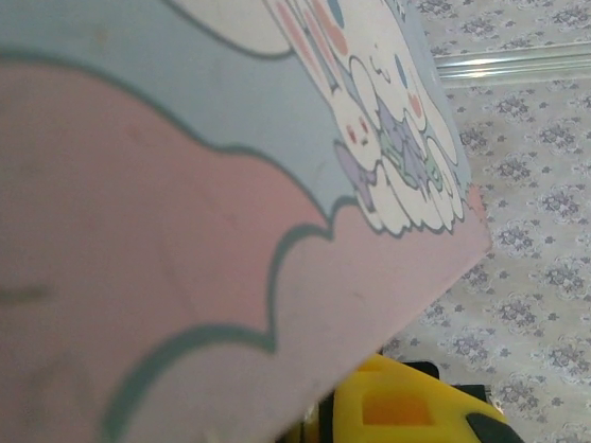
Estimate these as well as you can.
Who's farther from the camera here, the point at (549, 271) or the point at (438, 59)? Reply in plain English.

The point at (438, 59) is the more distant one.

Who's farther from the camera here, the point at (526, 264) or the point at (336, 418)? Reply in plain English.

The point at (526, 264) is the more distant one.

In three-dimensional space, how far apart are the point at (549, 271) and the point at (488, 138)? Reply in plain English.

I'd say 23.8 centimeters.

